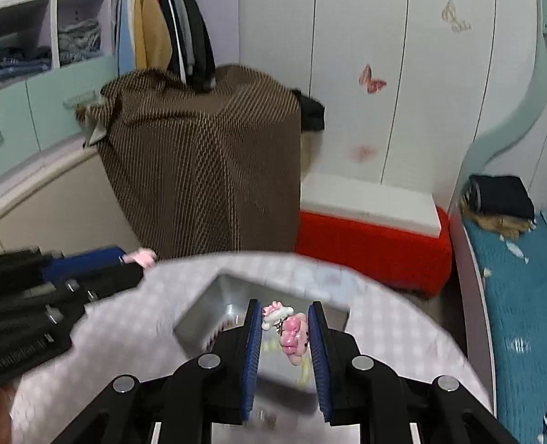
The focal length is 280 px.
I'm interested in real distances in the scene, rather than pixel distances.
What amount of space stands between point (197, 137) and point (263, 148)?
23.6cm

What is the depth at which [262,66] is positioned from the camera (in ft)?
3.92

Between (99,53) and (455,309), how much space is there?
1.85 meters

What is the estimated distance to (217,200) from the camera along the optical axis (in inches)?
27.42

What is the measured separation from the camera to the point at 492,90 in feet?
2.79

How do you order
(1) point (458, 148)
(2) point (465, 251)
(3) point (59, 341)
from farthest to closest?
(1) point (458, 148) > (2) point (465, 251) > (3) point (59, 341)

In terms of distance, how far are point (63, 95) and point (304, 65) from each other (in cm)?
98.5

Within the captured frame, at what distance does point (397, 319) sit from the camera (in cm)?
31.0

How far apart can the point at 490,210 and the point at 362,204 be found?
55.6 centimetres

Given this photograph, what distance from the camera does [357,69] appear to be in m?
1.06

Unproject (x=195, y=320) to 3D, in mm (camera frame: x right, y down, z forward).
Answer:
(-79, 99, 265)

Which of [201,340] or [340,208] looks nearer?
[201,340]

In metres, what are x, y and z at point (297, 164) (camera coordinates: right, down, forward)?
(0.088, -0.212, 1.018)

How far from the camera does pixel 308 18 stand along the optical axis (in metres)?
1.00

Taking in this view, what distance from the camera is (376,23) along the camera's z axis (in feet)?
3.01

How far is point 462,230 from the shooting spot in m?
0.99

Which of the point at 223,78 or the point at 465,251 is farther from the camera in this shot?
the point at 223,78

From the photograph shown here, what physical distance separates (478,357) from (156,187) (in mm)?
1076

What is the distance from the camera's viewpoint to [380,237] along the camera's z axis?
106.6 cm

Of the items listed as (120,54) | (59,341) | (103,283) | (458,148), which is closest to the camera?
(59,341)

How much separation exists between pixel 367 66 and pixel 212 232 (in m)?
0.95

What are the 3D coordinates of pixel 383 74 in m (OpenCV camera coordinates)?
(0.467, -0.645, 1.035)

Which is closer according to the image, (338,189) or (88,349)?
(88,349)
